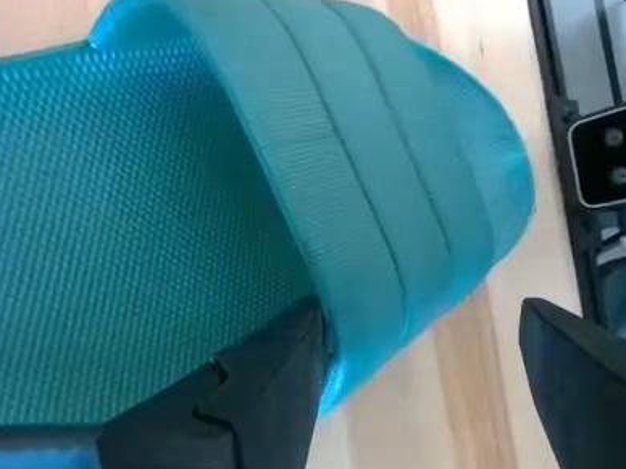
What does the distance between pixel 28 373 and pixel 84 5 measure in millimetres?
106

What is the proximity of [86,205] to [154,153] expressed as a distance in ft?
0.07

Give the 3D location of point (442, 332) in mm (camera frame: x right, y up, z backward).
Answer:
(54, -41, -211)

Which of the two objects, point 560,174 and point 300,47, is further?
point 560,174

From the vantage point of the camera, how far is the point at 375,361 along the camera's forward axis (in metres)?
0.12

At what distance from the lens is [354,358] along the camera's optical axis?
0.11m

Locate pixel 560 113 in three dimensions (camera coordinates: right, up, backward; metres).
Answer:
(0.132, 0.065, -0.264)

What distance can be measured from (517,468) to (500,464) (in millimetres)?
11

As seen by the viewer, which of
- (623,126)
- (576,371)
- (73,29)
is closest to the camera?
(576,371)

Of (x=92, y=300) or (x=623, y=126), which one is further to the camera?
(x=623, y=126)

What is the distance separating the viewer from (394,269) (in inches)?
4.75

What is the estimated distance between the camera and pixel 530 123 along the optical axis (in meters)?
0.26

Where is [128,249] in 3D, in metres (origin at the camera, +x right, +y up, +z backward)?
(-0.047, -0.004, -0.141)

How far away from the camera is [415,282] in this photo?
0.12 metres

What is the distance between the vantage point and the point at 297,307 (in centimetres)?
10.0

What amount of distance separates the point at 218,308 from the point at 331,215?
0.171 feet

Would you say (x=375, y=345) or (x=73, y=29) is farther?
(x=73, y=29)

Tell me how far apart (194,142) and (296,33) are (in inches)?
1.81

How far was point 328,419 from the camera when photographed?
0.18m

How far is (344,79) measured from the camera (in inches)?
4.93

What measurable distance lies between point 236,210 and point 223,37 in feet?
0.18

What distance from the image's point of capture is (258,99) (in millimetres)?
109

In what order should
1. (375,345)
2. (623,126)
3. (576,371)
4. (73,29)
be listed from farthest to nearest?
(623,126) → (73,29) → (375,345) → (576,371)
